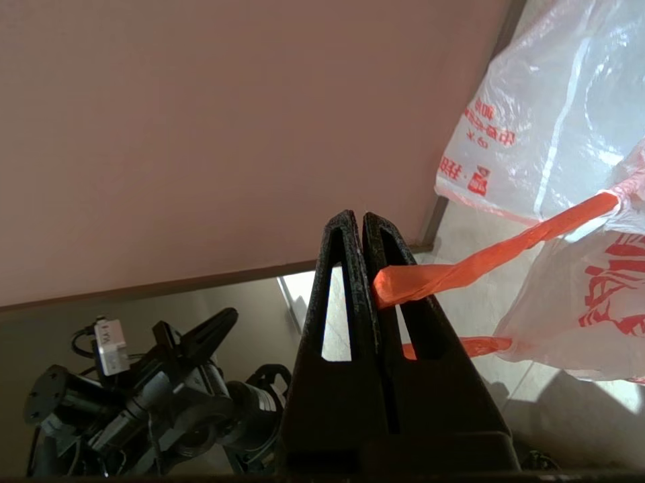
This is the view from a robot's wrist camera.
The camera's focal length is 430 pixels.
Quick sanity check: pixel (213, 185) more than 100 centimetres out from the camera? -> no
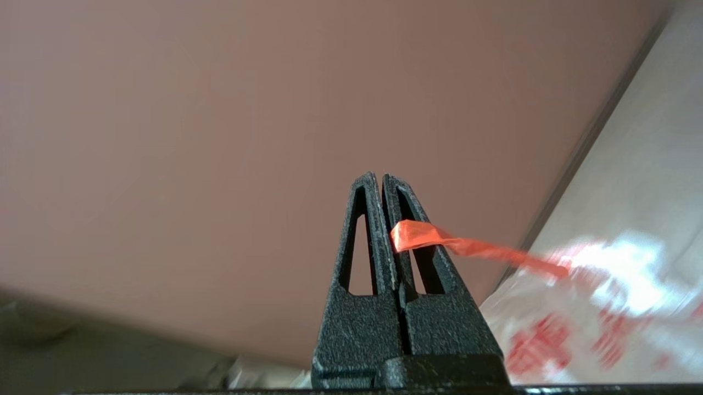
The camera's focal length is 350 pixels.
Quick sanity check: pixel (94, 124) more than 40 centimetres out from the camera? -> yes
